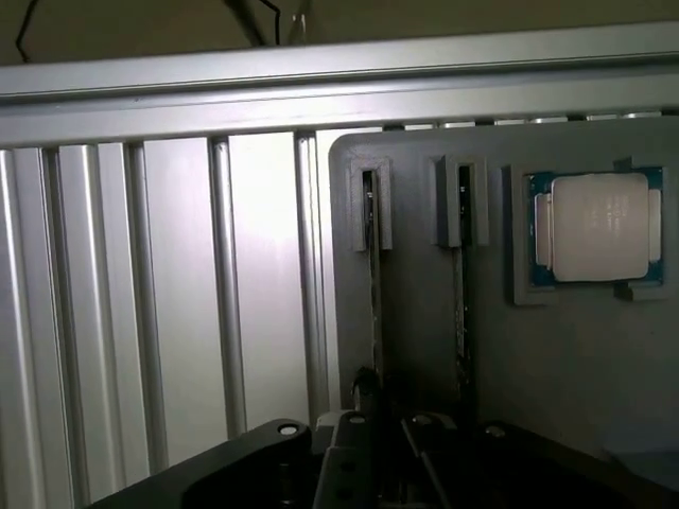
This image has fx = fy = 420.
What's the distance to the spot at [477, 378] from the camera position?
About 7.1 inches

What's the distance to the spot at [183, 409] from the camera position?
About 7.7 inches

What's the distance to the spot at [364, 259] from the camera position?
About 7.0 inches

What's the distance to the spot at [424, 89] from the camera position?
About 7.2 inches

What's the distance to the spot at [133, 389] from the camera position?
About 7.7 inches

What's the distance to the spot at [587, 296] from the camera position?
About 6.9 inches

